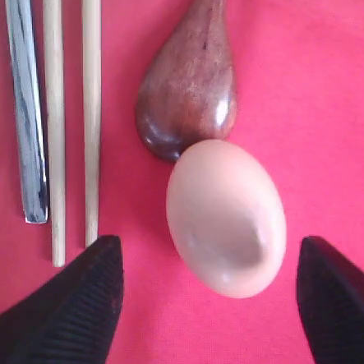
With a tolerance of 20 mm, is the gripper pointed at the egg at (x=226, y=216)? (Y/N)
Y
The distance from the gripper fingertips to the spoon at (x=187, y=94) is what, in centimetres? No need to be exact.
Measured at the fingertips, my distance to the spoon at (x=187, y=94) is 7 cm.
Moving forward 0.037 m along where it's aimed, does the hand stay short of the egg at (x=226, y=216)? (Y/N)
N
